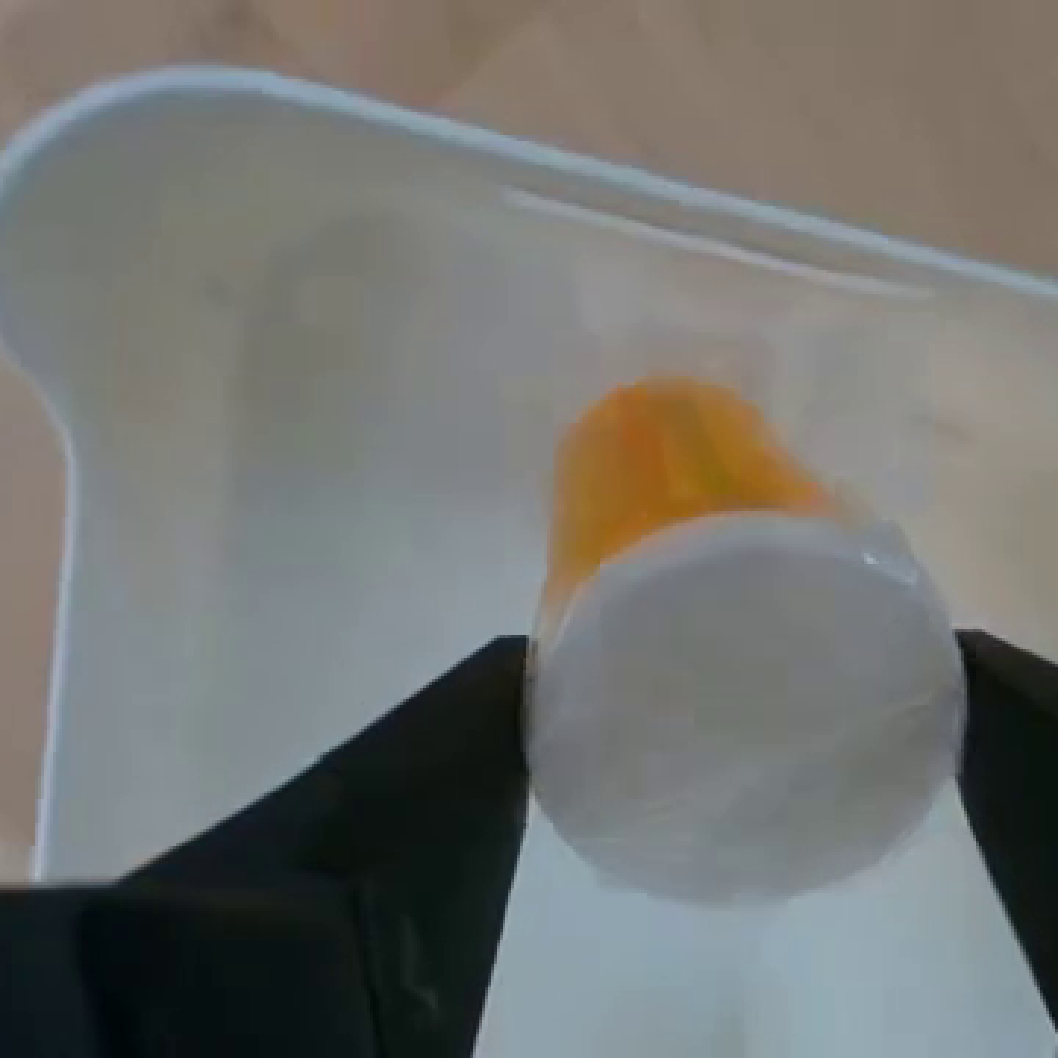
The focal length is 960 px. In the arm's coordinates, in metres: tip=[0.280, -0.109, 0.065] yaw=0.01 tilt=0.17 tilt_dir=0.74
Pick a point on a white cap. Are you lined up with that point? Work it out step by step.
White cap: pixel (747, 692)
Spot straight below the gripper: (738, 693)
Offset right in the picture ≈ -0.003 m
Offset up in the picture ≈ 0.007 m
Picture right, in the arm's axes = (cos(yaw), sin(yaw)) = (cos(0.01), sin(0.01)) = (1.000, 0.010)
Picture up, in the arm's axes = (-sin(yaw), cos(yaw)) = (-0.010, 1.000)
Move = offset right * picture right + offset up * picture up = -0.003 * (1.000, 0.010) + 0.007 * (-0.010, 1.000) = (-0.003, 0.007) m
New position = tip + move = (0.280, -0.109) + (-0.003, 0.007) = (0.277, -0.102) m
Length of the move = sqrt((-0.003)^2 + 0.007^2) = 0.008 m
Lined up (within 0.02 m)? 0.008 < 0.02, so yes
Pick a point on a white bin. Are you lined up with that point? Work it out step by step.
White bin: pixel (304, 274)
Spot straight below the gripper: (738, 693)
Offset right in the picture ≈ -0.060 m
Offset up in the picture ≈ 0.047 m
Picture right, in the arm's axes = (cos(yaw), sin(yaw)) = (cos(0.01), sin(0.01)) = (1.000, 0.010)
Picture up, in the arm's axes = (-sin(yaw), cos(yaw)) = (-0.010, 1.000)
Move = offset right * picture right + offset up * picture up = -0.060 * (1.000, 0.010) + 0.047 * (-0.010, 1.000) = (-0.060, 0.046) m
New position = tip + move = (0.280, -0.109) + (-0.060, 0.046) = (0.220, -0.063) m
Length of the move = sqrt((-0.060)^2 + 0.046^2) = 0.076 m
Lined up (within 0.02 m)? 0.076 >= 0.02, so no
